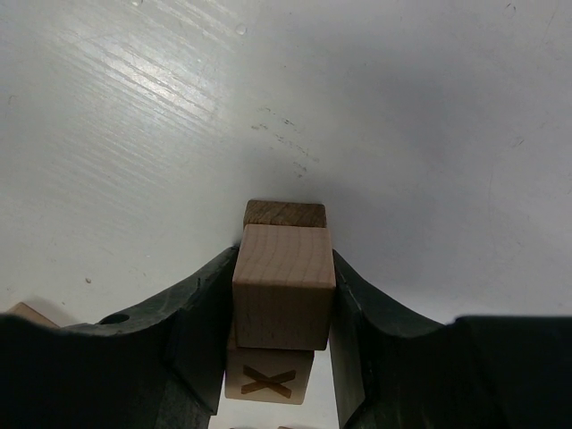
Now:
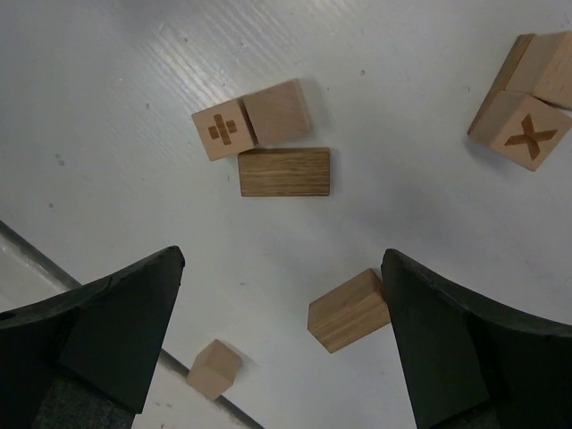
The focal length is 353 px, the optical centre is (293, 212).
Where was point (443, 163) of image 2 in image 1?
hidden
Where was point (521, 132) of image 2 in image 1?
[252, 380]
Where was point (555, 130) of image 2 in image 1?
[294, 371]
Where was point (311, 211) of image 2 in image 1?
hidden
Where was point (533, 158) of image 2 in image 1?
[288, 398]
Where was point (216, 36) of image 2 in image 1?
out of view
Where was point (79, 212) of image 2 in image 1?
out of view
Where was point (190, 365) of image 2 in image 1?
out of view
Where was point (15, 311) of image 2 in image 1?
on the gripper
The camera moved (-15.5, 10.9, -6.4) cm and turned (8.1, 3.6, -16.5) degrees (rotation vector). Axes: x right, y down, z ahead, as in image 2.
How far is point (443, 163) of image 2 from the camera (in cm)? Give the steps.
Same point in image 1: hidden, so can't triangulate
Estimated depth: about 23.0 cm
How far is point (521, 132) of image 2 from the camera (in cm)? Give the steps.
Same point in image 1: (252, 380)
Lens distortion: small
With the camera's turn undone = (252, 380) rotated by (-8.1, -3.6, 16.5) degrees = (167, 424)
Disparity in x = 167 - 521 = -354 px
Pixels from centre = 167 - 293 = -126 px
Depth = (focal length * move right - pixels from centre * move ahead) / disparity = (353 * (-15.5) - (-126) * (-6.4)) / (-354) = (-5471.5 - 806.4) / (-354) = -6277.9 / (-354) = 17.7 cm
